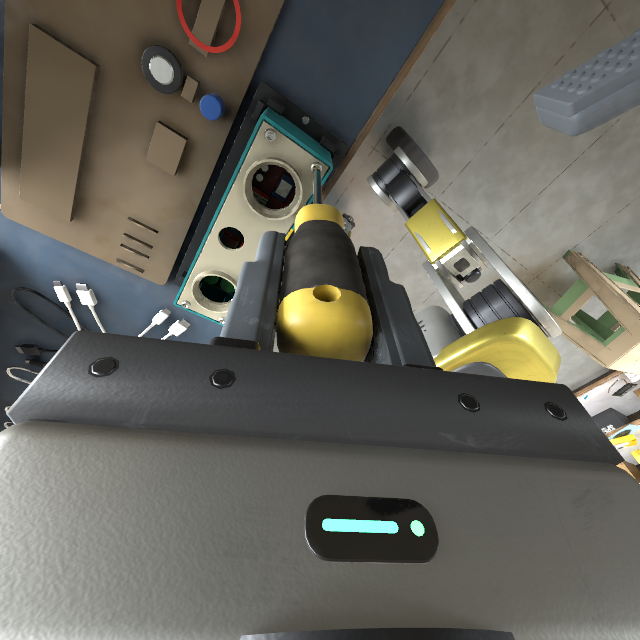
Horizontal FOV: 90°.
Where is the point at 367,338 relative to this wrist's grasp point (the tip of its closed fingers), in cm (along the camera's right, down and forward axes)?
(1.5, 3.5, -4.9)

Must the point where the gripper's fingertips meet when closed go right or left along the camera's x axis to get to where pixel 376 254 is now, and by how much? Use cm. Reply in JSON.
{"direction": "right", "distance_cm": 2.5}

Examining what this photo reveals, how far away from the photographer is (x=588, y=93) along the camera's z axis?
80mm

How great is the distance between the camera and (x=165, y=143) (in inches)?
11.06

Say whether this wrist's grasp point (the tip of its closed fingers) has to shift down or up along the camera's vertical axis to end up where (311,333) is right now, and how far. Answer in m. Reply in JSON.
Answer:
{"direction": "down", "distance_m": 0.033}

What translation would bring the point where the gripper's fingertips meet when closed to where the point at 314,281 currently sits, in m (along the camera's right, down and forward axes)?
(-0.002, 0.017, -0.046)

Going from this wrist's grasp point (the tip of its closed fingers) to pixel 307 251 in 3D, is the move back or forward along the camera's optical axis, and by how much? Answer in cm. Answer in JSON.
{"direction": "back", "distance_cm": 3.0}

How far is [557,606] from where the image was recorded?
4.1 cm

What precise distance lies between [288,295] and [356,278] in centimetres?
2.5

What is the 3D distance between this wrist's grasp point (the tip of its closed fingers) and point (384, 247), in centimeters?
122.5

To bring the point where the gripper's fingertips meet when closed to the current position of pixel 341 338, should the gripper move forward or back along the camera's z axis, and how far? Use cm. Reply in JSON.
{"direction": "back", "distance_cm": 5.5}

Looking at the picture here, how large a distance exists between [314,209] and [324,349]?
0.296 ft

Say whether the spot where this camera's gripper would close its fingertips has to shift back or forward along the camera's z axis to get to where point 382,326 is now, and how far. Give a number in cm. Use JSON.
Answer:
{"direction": "back", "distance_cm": 4.7}

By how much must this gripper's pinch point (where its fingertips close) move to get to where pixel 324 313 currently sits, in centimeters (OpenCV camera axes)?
(0.2, 2.7, -5.6)

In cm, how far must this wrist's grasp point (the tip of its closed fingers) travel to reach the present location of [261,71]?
21.2

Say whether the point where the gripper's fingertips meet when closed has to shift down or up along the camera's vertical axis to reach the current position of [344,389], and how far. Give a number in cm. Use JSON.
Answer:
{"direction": "down", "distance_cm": 4.3}

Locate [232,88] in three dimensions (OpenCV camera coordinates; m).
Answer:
(-0.072, -0.192, 0.262)

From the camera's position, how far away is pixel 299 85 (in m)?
0.266

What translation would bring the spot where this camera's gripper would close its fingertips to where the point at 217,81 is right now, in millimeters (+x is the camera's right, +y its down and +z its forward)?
(-84, -166, 109)

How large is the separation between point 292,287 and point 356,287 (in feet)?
0.070
